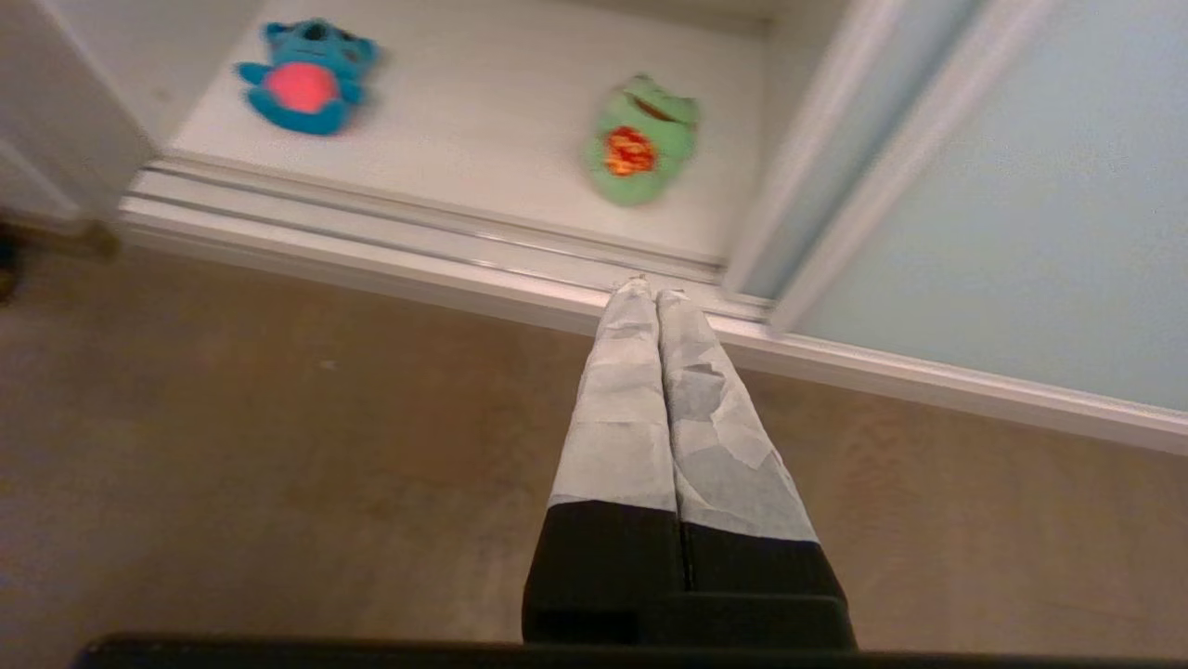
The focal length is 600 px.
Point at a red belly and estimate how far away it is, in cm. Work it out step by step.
Pixel: (303, 85)
Opposite edges: (300, 62), (300, 111)
Apparent span = 111 - 62 = 49 px
Real span ≈ 6.0 cm
Distance from the camera = focal length × real span / apparent span = 600 × 6.0 / 49 = 73.5 cm
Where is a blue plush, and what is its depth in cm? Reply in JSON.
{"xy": [311, 43], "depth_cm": 75.9}
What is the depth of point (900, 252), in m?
0.551
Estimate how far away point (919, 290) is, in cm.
59.8
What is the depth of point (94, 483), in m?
0.671
